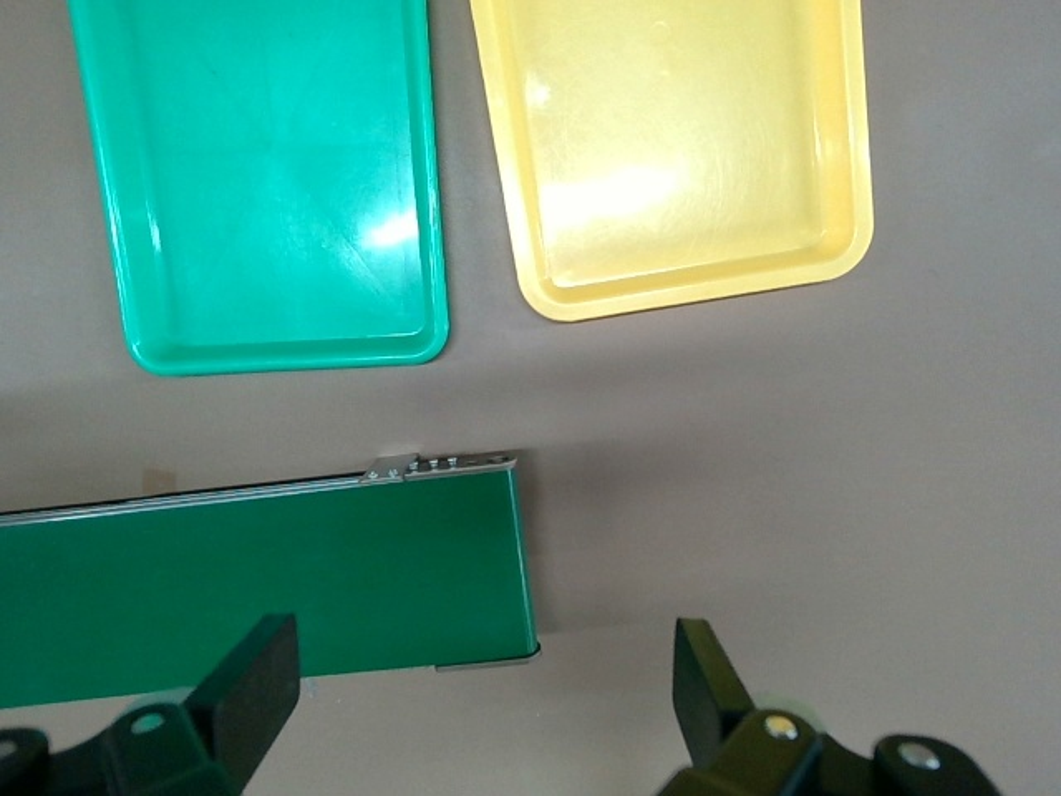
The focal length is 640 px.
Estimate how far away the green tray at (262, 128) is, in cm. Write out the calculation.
Actual size: about 25.0 cm
Edges: (104, 191), (435, 168)
Size in the image = sqrt((435 - 104)^2 + (191 - 168)^2) = 332 px
Depth = focal length * actual size / size in the image = 640 * 25.0 / 332 = 48.2 cm
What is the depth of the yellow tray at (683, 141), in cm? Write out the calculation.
Actual size: about 26.8 cm
Edges: (499, 161), (868, 138)
Size in the image = sqrt((868 - 499)^2 + (161 - 138)^2) = 370 px
Depth = focal length * actual size / size in the image = 640 * 26.8 / 370 = 46.4 cm
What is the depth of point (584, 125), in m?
0.484
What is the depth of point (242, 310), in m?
0.515
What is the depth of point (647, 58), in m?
0.475
